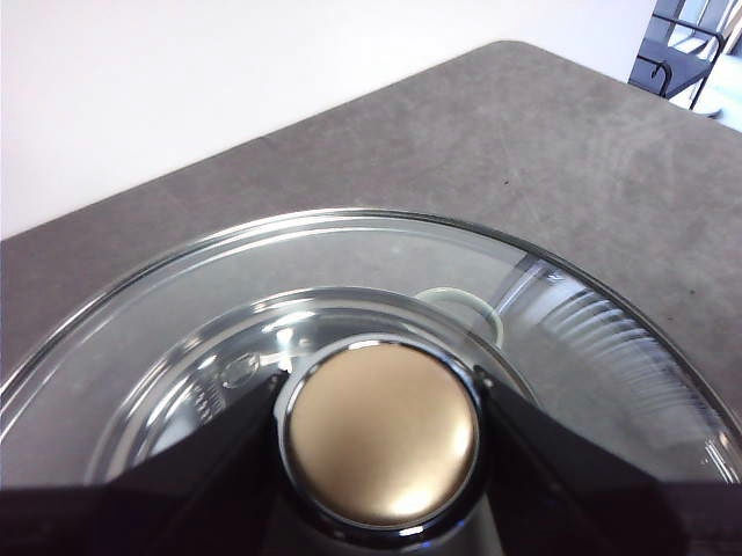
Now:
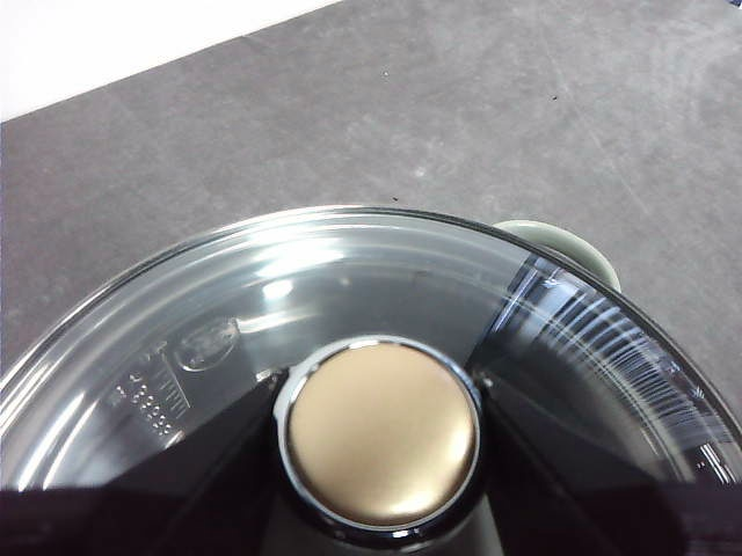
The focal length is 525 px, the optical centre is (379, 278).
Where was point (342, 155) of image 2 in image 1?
hidden
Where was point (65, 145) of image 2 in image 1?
[128, 226]
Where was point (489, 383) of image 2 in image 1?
on the gripper
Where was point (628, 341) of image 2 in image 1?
moved
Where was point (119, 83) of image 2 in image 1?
[167, 177]
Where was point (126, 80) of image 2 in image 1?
[173, 174]
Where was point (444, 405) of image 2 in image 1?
moved
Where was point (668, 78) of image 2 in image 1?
[600, 163]
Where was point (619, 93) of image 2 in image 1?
[559, 177]
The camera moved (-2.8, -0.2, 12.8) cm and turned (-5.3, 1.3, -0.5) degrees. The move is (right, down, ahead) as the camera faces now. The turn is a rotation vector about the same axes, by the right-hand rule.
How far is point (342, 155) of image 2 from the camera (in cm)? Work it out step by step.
In image 1: hidden, so can't triangulate
Estimated depth ≈ 45.4 cm
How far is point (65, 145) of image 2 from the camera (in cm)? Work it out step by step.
In image 1: (128, 226)
Lens distortion: small
With the camera's turn undone = (128, 226) rotated by (5.3, -1.3, 0.5) degrees = (110, 173)
Disparity in x = 110 - 65 = 45 px
Pixels from centre = 110 - 379 = -269 px
Depth = (focal length * move right - pixels from centre * move ahead) / disparity = (525 * (-2.8) - (-269) * 12.8) / 45 = (-1470 - (-3443.2)) / 45 = 1973.2 / 45 = 43.8 cm
